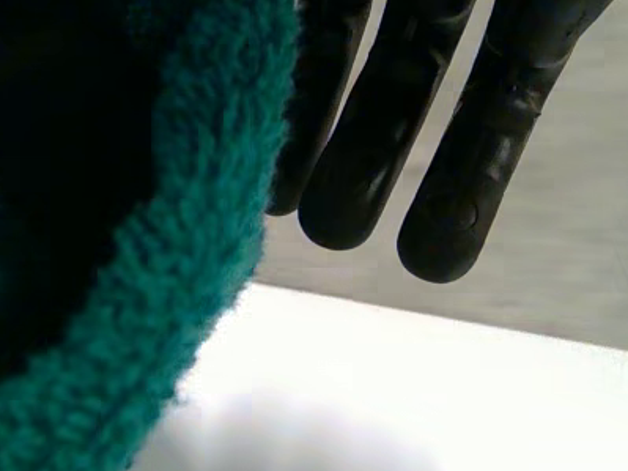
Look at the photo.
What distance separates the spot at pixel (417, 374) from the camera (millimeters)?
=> About 348 millimeters.
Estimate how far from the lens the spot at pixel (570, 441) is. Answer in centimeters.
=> About 29.7 centimeters.
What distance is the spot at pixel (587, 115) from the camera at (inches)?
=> About 18.7 inches.
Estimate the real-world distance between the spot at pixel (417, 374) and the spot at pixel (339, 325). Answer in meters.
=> About 0.072 meters.
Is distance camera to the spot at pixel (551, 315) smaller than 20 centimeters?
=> No.
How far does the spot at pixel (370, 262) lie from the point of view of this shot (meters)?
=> About 0.492 meters.
